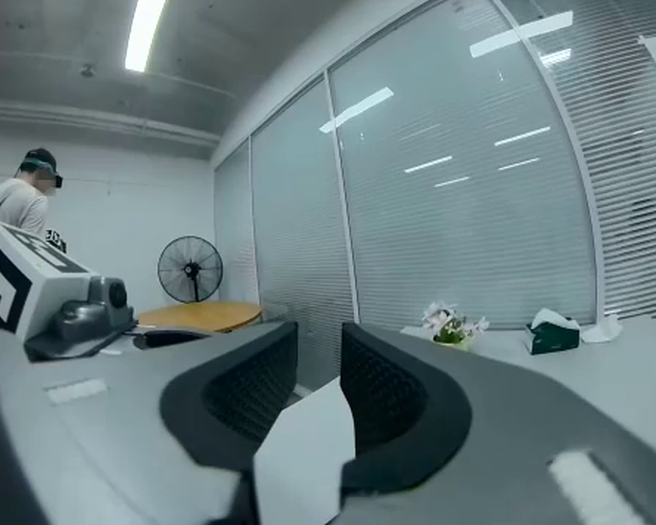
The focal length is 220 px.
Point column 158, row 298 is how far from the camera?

Estimated at 2.272 meters.

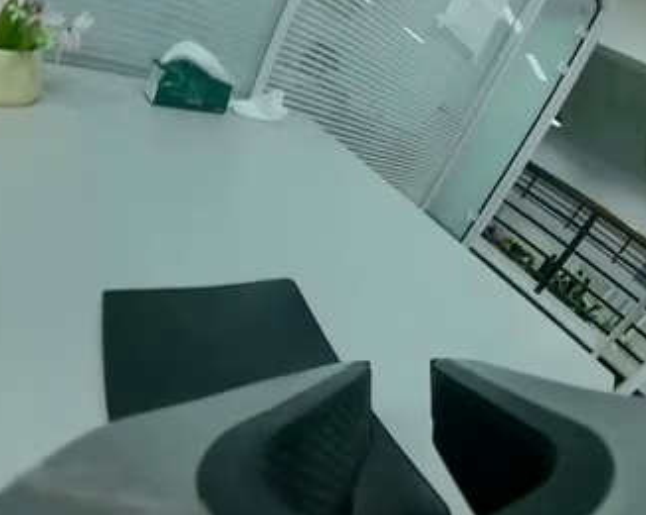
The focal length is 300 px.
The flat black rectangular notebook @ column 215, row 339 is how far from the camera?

Estimated at 0.208 meters.

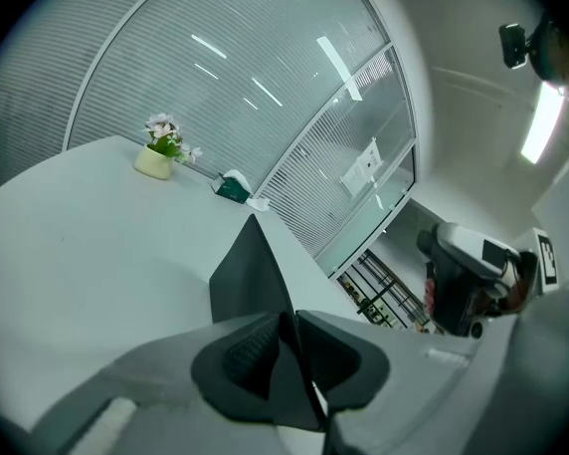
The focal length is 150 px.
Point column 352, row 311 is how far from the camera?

Estimated at 0.499 meters.

